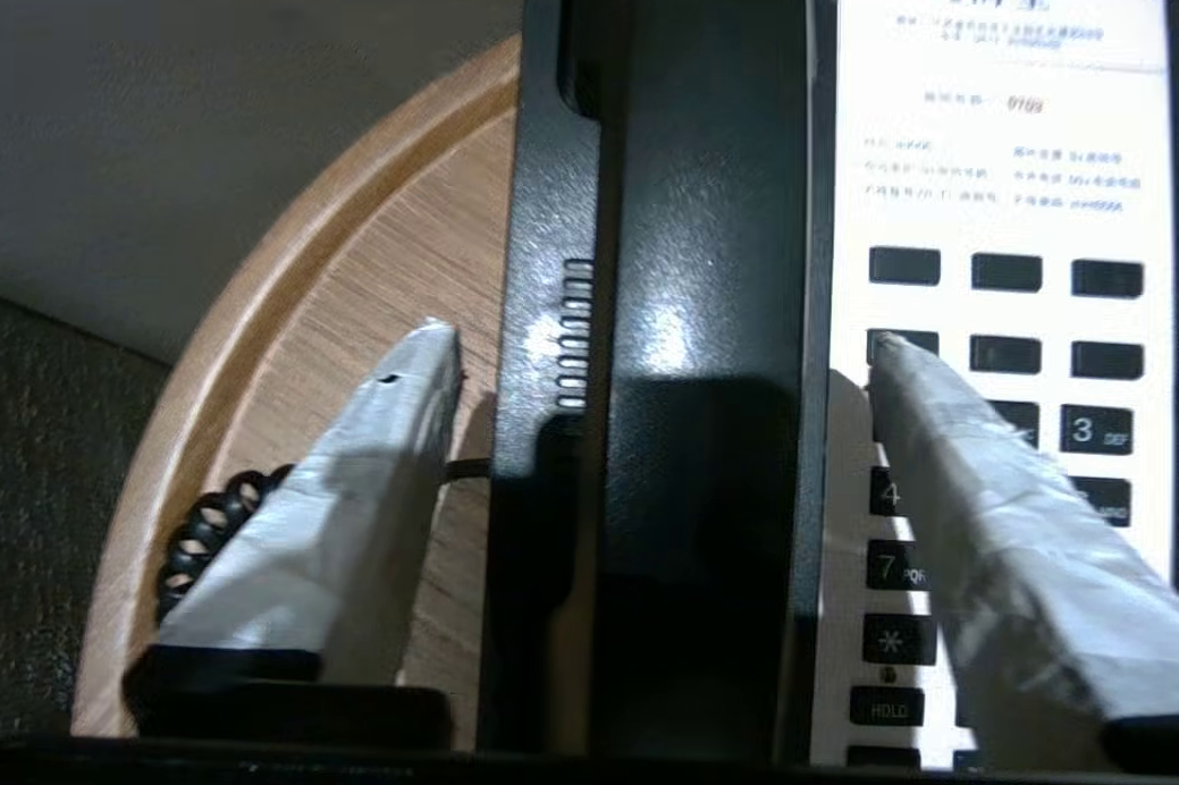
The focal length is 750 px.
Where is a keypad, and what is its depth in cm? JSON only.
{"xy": [1004, 355], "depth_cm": 16.6}
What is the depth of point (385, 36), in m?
0.32
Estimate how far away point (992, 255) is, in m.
0.17
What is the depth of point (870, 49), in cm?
17.0
